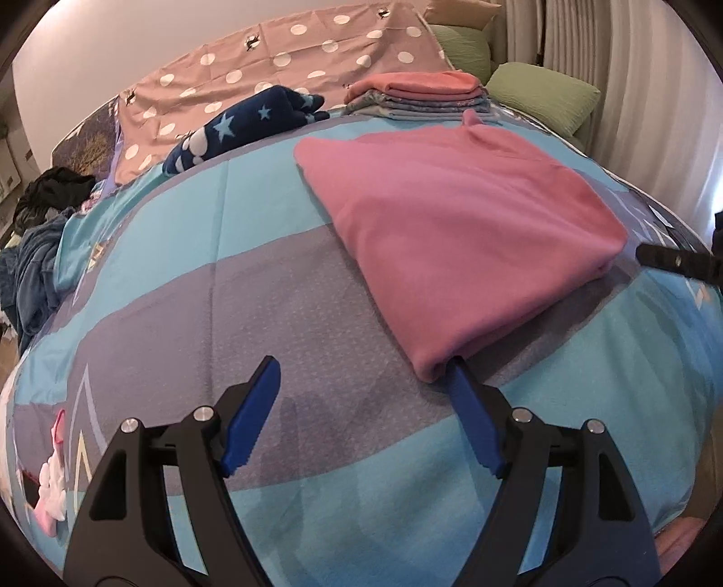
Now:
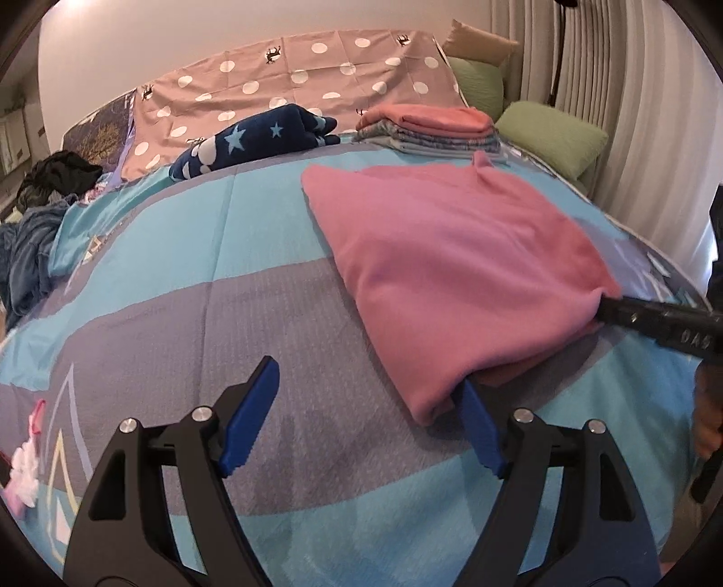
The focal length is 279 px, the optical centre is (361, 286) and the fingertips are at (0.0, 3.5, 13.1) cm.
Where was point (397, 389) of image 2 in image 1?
[402, 346]
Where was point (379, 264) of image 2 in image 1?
[378, 224]
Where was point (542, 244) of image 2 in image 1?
[540, 193]
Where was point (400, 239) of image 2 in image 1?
[397, 198]
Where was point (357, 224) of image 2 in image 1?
[354, 189]
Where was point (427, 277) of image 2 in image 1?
[427, 233]
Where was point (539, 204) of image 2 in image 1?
[534, 155]
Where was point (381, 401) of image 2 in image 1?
[390, 356]
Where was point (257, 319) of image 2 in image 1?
[263, 291]
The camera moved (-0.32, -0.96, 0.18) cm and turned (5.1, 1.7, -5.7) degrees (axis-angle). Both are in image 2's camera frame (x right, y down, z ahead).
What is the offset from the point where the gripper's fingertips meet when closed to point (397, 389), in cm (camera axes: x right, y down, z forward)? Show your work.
Same point in image 1: (402, 346)
Lens distortion: too large to triangulate
Depth ≈ 12.1 cm
Right of the camera ≈ 1.7 cm
Down from the camera ≈ 4.7 cm
Offset = (right, down, depth) − fingertips = (1.7, 4.7, 12.1) − (0.0, 3.5, 13.1) = (1.7, 1.2, -1.0) cm
If I closed now, would that point be between the fingertips? yes
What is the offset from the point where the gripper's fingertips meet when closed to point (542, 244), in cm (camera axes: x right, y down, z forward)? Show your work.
Same point in image 1: (540, 193)
Lens distortion: too large to triangulate
Depth ≈ 18.1 cm
Right of the camera ≈ 14.0 cm
Down from the camera ≈ -3.3 cm
Offset = (right, down, depth) − fingertips = (14.0, -3.3, 18.1) − (0.0, 3.5, 13.1) = (14.0, -6.8, 5.0) cm
If I closed now, would that point be between the fingertips? no
